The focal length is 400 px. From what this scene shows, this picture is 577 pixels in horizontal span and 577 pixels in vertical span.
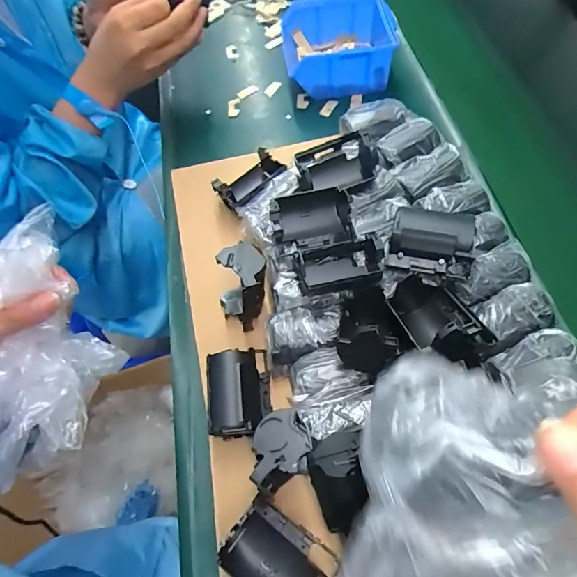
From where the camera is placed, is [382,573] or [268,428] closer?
[382,573]

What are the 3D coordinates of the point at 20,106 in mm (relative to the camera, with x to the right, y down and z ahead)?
(-319, -217, 476)

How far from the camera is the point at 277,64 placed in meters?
0.567

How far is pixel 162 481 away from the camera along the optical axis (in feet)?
2.893

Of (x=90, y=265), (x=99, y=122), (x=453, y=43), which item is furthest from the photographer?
(x=453, y=43)

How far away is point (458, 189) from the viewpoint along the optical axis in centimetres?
38.2

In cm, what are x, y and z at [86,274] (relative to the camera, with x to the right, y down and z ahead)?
(-31.6, -2.2, 62.7)

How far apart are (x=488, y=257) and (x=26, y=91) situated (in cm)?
54.9

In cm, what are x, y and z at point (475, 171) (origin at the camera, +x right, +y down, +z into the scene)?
(21.6, -13.6, 46.2)

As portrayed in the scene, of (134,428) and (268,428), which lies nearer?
(268,428)

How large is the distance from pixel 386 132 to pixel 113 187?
410 mm

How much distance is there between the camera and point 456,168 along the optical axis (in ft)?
1.291

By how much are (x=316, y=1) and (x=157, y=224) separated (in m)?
0.374

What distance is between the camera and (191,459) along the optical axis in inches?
13.01

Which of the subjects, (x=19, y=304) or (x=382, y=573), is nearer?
(x=382, y=573)

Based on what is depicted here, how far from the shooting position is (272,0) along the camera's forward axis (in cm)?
64.9

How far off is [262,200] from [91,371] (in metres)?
0.216

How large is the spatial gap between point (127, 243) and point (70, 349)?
405 mm

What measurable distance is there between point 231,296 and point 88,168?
0.299 meters

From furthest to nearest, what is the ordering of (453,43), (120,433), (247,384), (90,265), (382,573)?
(120,433) > (453,43) > (90,265) > (247,384) > (382,573)

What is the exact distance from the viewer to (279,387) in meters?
0.356

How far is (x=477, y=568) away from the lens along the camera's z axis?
13.0cm

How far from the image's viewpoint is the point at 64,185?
1.660ft
